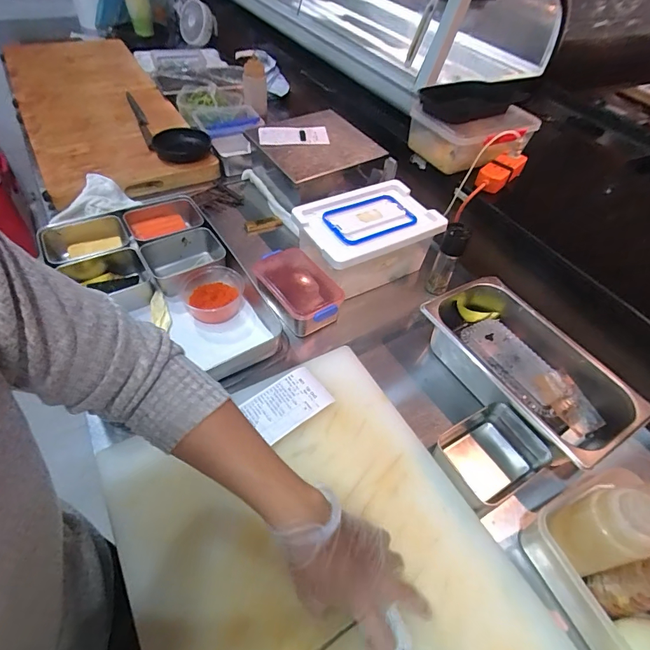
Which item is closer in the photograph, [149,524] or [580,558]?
[580,558]

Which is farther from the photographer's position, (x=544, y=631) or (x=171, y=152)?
(x=171, y=152)

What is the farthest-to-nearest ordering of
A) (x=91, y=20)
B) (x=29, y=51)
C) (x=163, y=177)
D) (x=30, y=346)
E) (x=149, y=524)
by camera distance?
1. (x=91, y=20)
2. (x=29, y=51)
3. (x=163, y=177)
4. (x=149, y=524)
5. (x=30, y=346)

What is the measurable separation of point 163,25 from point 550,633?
219.7cm

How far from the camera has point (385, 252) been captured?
2.352ft

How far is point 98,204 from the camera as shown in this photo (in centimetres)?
82.7

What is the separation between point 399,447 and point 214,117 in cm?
100.3

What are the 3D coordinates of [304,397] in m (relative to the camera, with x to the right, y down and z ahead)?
(-0.030, 0.109, 0.596)

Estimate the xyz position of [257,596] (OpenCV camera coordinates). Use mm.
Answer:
(-74, 301, 441)

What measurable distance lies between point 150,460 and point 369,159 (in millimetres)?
735

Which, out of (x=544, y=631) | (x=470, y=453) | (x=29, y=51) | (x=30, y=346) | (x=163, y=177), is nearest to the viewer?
(x=30, y=346)

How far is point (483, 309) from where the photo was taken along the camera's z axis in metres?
0.740

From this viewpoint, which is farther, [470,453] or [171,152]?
[171,152]

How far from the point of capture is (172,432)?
362mm

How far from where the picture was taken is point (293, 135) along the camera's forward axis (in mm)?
905

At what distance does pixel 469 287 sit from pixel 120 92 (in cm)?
118.9

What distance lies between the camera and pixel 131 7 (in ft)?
4.752

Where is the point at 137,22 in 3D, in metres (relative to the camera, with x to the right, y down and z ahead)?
(-0.691, -1.112, 1.463)

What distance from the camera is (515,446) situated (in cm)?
58.6

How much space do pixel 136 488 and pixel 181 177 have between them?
725 millimetres

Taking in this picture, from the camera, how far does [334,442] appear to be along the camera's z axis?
56.0cm

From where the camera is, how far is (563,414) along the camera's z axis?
22.69 inches

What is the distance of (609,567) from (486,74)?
1213 mm
